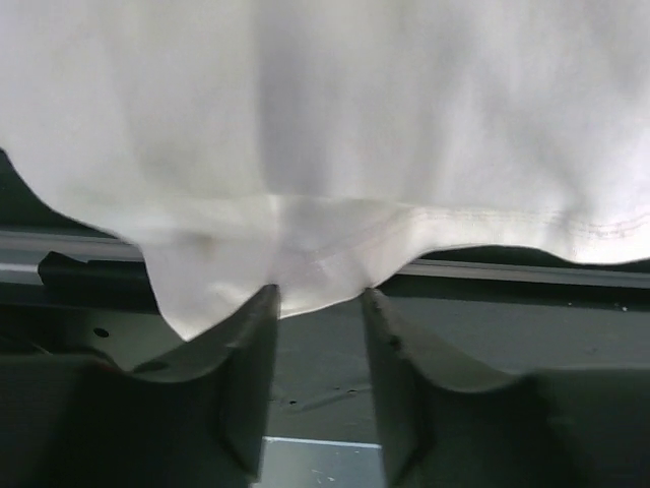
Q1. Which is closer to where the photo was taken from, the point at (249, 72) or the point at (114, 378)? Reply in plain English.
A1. Looking at the point at (249, 72) and the point at (114, 378), what sits nearer the lens is the point at (114, 378).

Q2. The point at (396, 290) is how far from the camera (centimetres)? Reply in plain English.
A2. The camera sees the point at (396, 290) at a depth of 15.0 centimetres.

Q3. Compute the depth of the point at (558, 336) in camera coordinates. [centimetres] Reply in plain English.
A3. The distance between the lens and the point at (558, 336) is 16.0 centimetres.

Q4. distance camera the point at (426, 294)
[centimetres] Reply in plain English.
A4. Along the camera's viewing axis, the point at (426, 294) is 15.0 centimetres out.

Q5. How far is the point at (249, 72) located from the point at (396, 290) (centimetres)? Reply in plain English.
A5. Between the point at (249, 72) and the point at (396, 290), the distance is 9.1 centimetres.

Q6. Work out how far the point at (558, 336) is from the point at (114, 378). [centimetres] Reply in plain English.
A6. The vector from the point at (558, 336) to the point at (114, 378) has a length of 16.8 centimetres.

